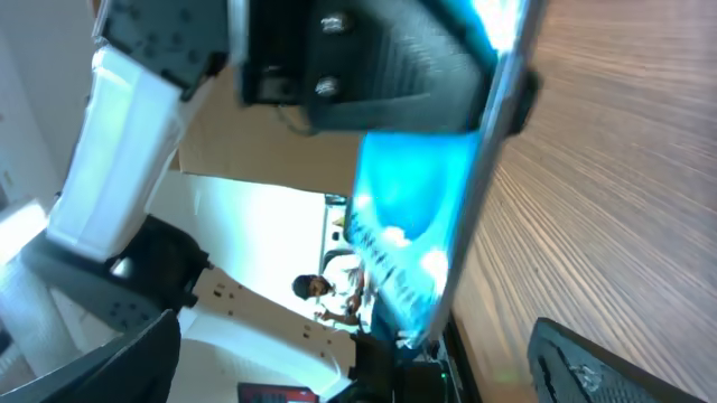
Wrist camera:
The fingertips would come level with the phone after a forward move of 4 cm.
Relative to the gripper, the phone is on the right.
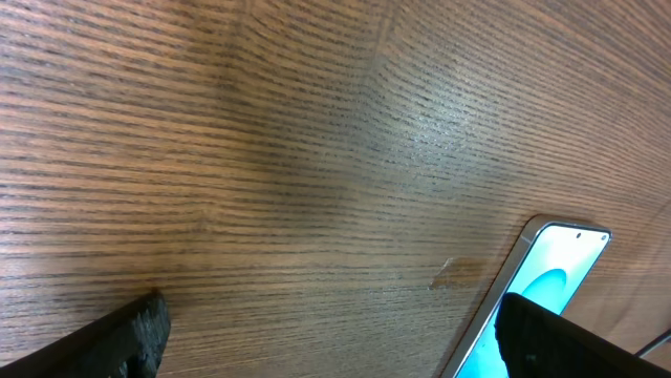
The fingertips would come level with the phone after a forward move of 7 cm.
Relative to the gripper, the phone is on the right.
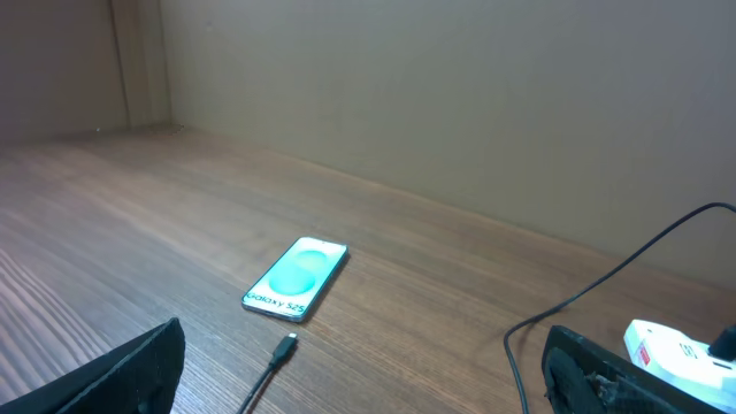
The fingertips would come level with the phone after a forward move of 23 cm.
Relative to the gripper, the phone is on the left.
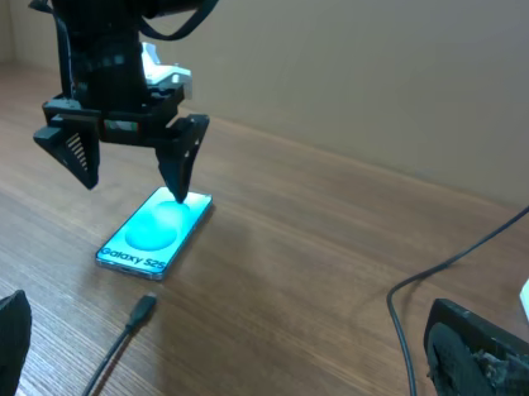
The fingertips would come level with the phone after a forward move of 24 cm.
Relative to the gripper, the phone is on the left.
